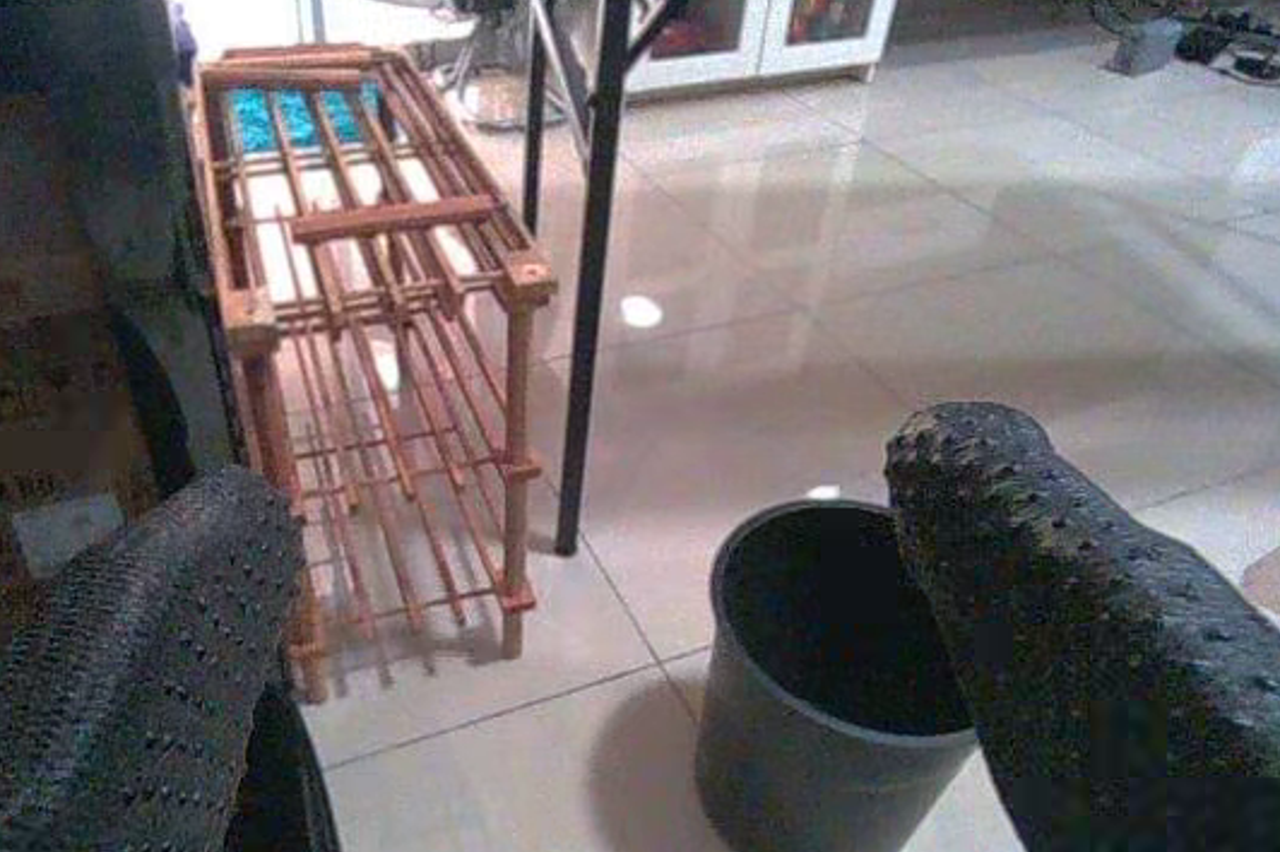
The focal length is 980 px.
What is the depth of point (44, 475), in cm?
86.9
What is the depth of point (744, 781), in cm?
79.9
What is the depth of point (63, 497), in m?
0.89
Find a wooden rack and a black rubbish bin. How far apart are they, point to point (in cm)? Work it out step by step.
Wooden rack: at (364, 232), depth ≈ 76.5 cm
Black rubbish bin: at (836, 730), depth ≈ 67.9 cm
Offset across the image ≈ 49.7 cm
Depth offset = 76.5 − 67.9 = 8.6 cm
Distance = √(offset across the image² + depth offset²) = √(49.7² + 8.6²) = 50.4 cm
